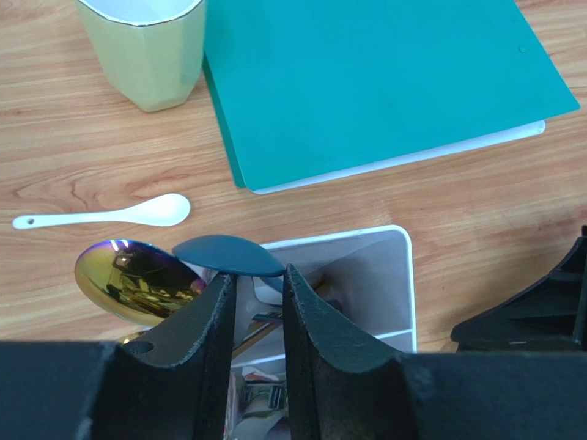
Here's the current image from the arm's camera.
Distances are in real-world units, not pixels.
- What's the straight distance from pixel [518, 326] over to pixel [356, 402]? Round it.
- Around 29 cm
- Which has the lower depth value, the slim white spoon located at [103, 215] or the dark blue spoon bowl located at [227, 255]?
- The dark blue spoon bowl
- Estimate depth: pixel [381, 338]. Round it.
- Around 21 cm
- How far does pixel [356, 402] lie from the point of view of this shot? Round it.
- Around 5 cm
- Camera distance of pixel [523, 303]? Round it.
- Around 30 cm
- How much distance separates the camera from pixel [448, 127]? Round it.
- Around 35 cm
